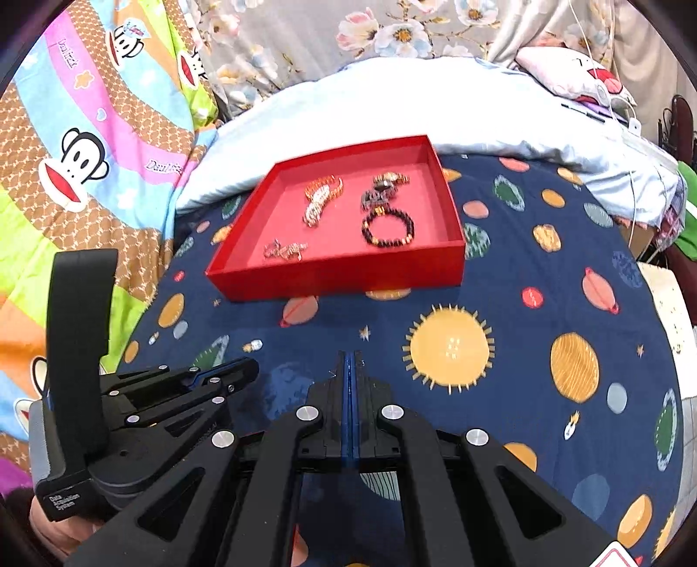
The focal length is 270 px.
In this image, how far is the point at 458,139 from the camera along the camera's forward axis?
1.096ft

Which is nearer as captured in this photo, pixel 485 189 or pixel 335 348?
pixel 335 348

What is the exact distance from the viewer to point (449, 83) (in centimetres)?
58.4

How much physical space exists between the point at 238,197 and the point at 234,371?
391 millimetres

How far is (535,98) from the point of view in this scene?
17.83 inches

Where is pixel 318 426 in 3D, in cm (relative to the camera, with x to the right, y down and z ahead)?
(-1.0, 4.1, 7.6)

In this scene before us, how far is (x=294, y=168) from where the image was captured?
0.39m

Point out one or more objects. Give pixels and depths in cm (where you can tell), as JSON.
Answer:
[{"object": "cartoon monkey blanket", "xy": [79, 165]}, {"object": "pale blue pillow", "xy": [435, 96], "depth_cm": 50.1}]

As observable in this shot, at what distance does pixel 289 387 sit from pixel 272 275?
9.9 cm

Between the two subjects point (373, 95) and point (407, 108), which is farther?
point (373, 95)

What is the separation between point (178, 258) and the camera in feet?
1.30

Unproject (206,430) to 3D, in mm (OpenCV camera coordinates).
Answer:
(-63, 60, 95)

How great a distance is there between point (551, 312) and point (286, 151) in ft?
1.55

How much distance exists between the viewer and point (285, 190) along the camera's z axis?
411mm

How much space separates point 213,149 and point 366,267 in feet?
2.31

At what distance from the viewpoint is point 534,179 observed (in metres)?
0.29

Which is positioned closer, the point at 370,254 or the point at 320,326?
the point at 370,254

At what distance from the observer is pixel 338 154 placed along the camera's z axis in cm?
36.7
